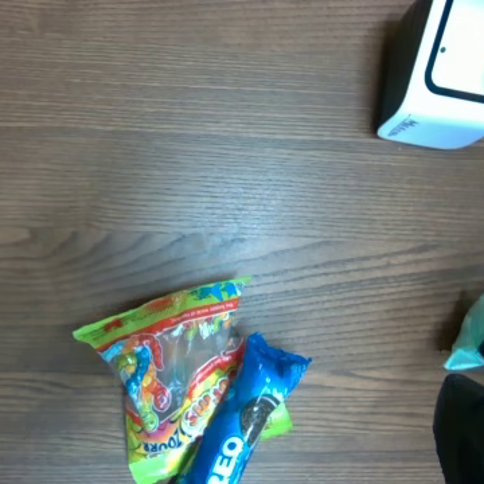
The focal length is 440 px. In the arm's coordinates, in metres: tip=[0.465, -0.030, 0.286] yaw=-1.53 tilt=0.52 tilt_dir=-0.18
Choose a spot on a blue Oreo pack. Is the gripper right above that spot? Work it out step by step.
Blue Oreo pack: pixel (273, 367)
Going straight down, the gripper lands at: (157, 301)
Offset right in the picture: about 0.090 m
Offset up in the picture: about -0.051 m
Picture right, in the arm's axes = (cos(yaw), sin(yaw)) = (cos(-1.53), sin(-1.53)) = (0.041, -0.999)
Picture up, in the arm's axes = (-sin(yaw), cos(yaw)) = (0.999, 0.041)
Move = offset right * picture right + offset up * picture up = 0.090 * (0.041, -0.999) + (-0.051) * (0.999, 0.041) = (-0.047, -0.092) m
Target = tip + move = (0.465, -0.030) + (-0.047, -0.092) = (0.418, -0.122) m
Length of the move = sqrt((-0.047)^2 + (-0.092)^2) = 0.103 m
Lined up (within 0.02 m)? 0.103 >= 0.02, so no
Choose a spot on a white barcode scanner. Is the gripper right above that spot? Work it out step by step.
White barcode scanner: pixel (459, 47)
Going straight down, the gripper lands at: (157, 301)
Offset right in the picture: about 0.230 m
Offset up in the picture: about 0.202 m
Picture right, in the arm's axes = (cos(yaw), sin(yaw)) = (cos(-1.53), sin(-1.53)) = (0.041, -0.999)
Picture up, in the arm's axes = (-sin(yaw), cos(yaw)) = (0.999, 0.041)
Move = offset right * picture right + offset up * picture up = 0.230 * (0.041, -0.999) + 0.202 * (0.999, 0.041) = (0.211, -0.221) m
Target = tip + move = (0.465, -0.030) + (0.211, -0.221) = (0.676, -0.251) m
Length of the move = sqrt(0.211^2 + (-0.221)^2) = 0.306 m
Lined up (within 0.02 m)? 0.306 >= 0.02, so no
